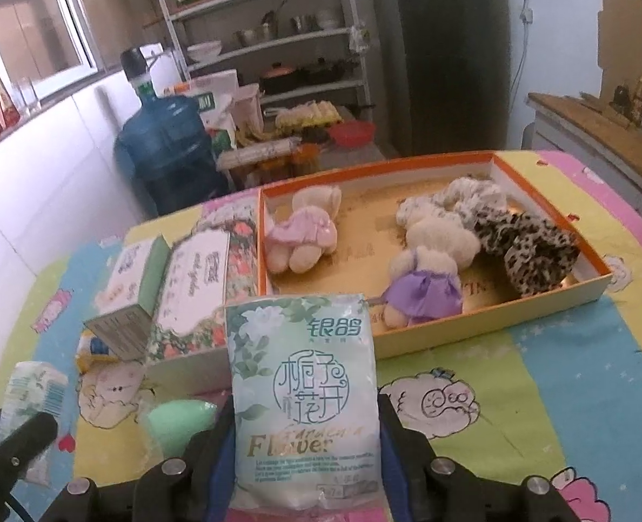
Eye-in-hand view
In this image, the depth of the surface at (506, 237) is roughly 23.7 cm.
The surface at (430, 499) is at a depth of 6.2 cm.
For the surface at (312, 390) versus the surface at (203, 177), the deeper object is the surface at (203, 177).
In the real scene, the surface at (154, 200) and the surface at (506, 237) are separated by 105.5 cm, point to point.
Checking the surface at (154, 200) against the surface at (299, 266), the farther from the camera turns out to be the surface at (154, 200).
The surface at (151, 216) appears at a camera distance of 102.2 cm.
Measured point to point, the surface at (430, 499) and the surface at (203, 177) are 107.5 cm apart.
